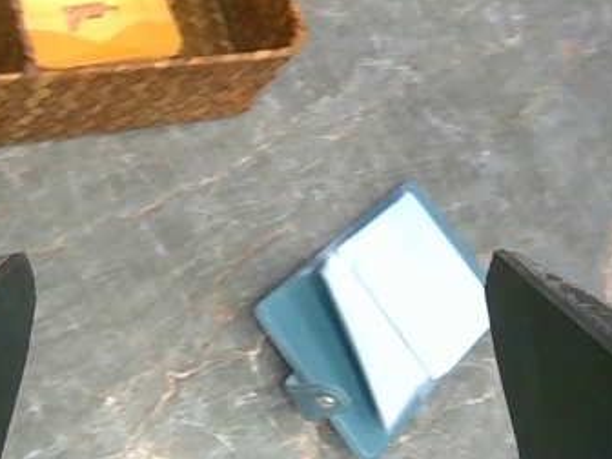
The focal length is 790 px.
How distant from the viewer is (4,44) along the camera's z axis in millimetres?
384

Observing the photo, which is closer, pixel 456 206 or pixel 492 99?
pixel 456 206

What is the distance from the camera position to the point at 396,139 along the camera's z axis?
532 mm

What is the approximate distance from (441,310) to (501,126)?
168mm

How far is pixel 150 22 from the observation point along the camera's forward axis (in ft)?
1.455

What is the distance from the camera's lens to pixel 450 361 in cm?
47.9

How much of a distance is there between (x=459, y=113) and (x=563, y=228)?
11.1cm

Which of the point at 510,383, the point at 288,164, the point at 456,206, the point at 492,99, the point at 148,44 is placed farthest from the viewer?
the point at 492,99

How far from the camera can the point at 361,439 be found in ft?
1.406

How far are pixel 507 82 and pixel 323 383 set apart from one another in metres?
0.298

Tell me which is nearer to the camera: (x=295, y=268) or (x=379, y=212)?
(x=295, y=268)

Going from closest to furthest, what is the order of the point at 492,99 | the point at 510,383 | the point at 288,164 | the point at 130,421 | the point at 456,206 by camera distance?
the point at 510,383 → the point at 130,421 → the point at 288,164 → the point at 456,206 → the point at 492,99

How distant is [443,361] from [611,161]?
0.827 feet

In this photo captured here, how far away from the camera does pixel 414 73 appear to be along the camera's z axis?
0.559 metres

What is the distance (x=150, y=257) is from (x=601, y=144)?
38.2cm

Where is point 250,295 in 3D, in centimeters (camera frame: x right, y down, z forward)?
(-3.2, 3.7, 44.7)

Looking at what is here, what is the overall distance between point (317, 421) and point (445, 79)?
267 millimetres

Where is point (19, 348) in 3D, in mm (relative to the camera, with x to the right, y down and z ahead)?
(-51, 21, 139)

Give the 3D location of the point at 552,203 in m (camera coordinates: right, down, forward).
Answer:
(0.178, -0.020, 0.580)

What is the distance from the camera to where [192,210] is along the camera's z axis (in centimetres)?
44.7

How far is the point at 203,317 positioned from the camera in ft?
1.410

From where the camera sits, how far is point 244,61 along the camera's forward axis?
40.4cm

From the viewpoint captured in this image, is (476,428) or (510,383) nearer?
(510,383)
